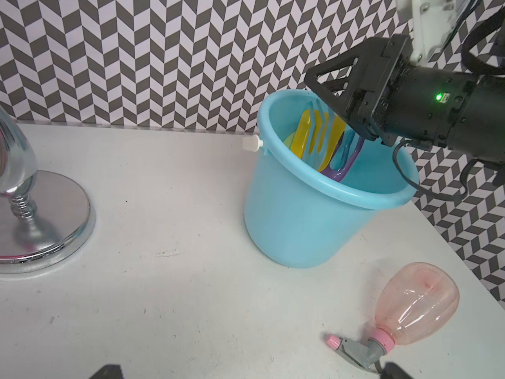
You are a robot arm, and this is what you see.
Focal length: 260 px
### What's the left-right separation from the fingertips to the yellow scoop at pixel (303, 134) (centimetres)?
right 11.0

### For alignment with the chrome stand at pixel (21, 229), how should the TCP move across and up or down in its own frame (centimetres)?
left 25.5, down 6.9

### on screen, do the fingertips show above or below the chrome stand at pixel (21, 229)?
below

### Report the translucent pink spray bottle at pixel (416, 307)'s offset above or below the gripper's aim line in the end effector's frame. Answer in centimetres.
down 18.1

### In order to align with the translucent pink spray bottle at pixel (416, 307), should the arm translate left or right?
right

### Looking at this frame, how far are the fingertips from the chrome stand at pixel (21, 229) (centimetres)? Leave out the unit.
34.0

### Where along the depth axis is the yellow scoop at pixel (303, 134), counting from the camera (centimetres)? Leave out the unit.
40.7

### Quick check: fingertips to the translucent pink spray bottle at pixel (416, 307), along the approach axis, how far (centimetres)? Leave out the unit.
21.1

